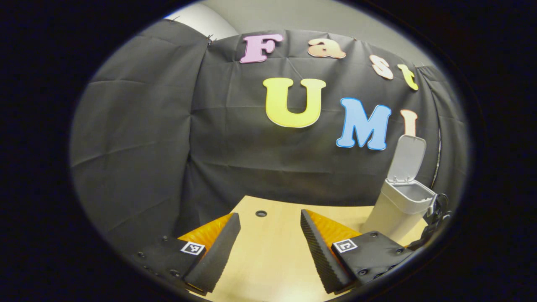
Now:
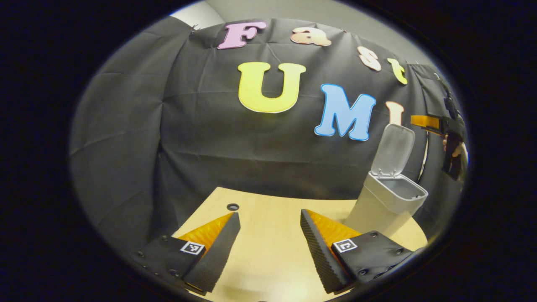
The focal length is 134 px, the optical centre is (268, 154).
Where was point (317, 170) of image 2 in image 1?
[339, 179]
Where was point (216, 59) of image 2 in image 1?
[241, 74]
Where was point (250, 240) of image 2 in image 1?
[278, 243]
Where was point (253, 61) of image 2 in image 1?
[277, 77]
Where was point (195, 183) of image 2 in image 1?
[223, 192]
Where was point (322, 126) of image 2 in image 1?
[343, 138]
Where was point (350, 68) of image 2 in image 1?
[365, 79]
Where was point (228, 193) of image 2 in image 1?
[255, 202]
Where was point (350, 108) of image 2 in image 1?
[368, 120]
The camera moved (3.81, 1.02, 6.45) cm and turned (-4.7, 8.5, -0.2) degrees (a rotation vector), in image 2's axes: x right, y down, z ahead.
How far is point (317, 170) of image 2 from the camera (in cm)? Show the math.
Same point in image 1: (339, 179)
Lens distortion: too large to triangulate
Depth by eye ~ 72.4 cm
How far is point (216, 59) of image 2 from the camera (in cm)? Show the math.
Same point in image 1: (241, 74)
Lens distortion: too large to triangulate
Depth by eye ~ 59.9 cm
